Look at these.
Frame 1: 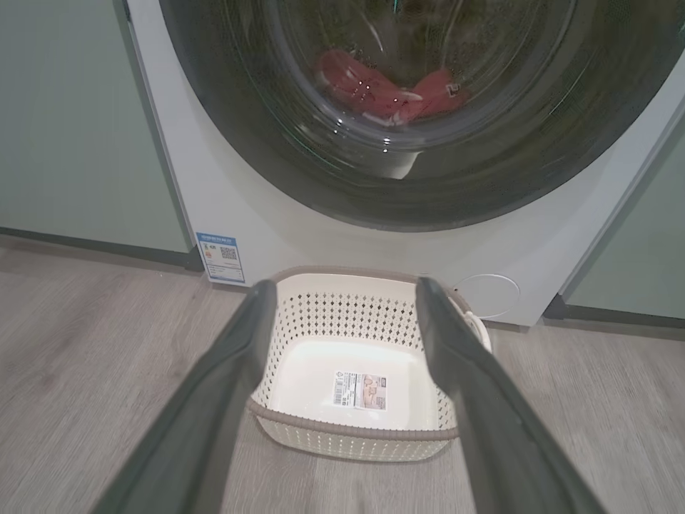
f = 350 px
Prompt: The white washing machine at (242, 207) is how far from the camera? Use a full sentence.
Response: Looking through the camera, the white washing machine at (242, 207) is about 549 millimeters away.

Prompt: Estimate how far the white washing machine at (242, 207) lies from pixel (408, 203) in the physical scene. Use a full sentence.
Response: Pixel (408, 203) and the white washing machine at (242, 207) are 257 millimeters apart.

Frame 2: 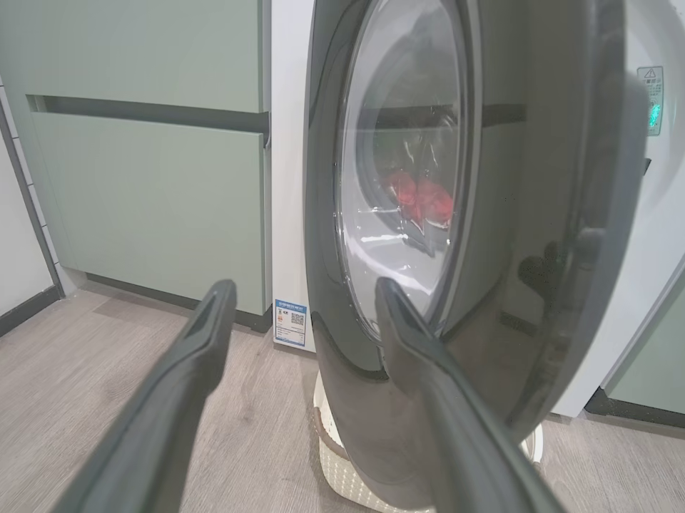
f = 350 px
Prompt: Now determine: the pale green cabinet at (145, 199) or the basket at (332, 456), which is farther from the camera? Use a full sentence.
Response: Of the pale green cabinet at (145, 199) and the basket at (332, 456), the one sitting further away is the pale green cabinet.

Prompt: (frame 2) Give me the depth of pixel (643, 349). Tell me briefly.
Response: Pixel (643, 349) sits 595 millimeters from the camera.

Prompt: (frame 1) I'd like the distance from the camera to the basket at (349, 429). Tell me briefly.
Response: The depth of the basket at (349, 429) is 367 millimeters.

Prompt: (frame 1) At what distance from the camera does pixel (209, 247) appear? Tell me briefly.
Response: Pixel (209, 247) is at a depth of 623 millimeters.

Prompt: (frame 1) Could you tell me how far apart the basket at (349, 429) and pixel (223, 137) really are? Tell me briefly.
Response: From the basket at (349, 429) to pixel (223, 137) it is 396 millimeters.

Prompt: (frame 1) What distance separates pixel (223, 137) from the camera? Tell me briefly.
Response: The distance between the lens and pixel (223, 137) is 476 millimeters.

